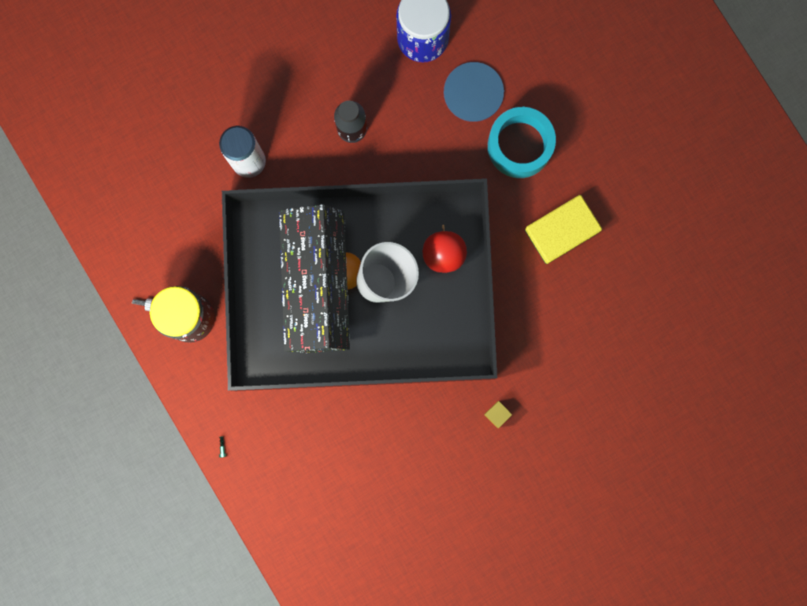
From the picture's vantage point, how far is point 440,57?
191.6cm

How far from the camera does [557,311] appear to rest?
6.166 feet

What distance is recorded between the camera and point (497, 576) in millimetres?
1844

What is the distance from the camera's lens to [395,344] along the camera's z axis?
6.146 feet

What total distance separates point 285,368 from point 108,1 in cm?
65.2

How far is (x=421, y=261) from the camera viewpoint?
6.183ft

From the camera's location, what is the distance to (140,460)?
8.914 ft

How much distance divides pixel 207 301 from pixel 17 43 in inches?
20.34

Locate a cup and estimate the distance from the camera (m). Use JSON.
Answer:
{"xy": [387, 273], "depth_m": 1.843}

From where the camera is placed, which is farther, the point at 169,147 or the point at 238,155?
the point at 169,147

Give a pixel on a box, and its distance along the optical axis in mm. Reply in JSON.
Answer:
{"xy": [314, 279], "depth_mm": 1758}

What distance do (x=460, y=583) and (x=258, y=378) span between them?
1.445 feet

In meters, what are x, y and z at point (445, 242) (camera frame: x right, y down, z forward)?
(0.063, -0.091, 1.821)

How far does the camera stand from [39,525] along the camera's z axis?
2.705 m

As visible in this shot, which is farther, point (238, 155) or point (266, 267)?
point (266, 267)

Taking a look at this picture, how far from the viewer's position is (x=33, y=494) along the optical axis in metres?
2.711

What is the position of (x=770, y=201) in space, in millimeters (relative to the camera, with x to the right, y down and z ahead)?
(574, -158, 1893)

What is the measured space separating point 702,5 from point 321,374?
838 mm
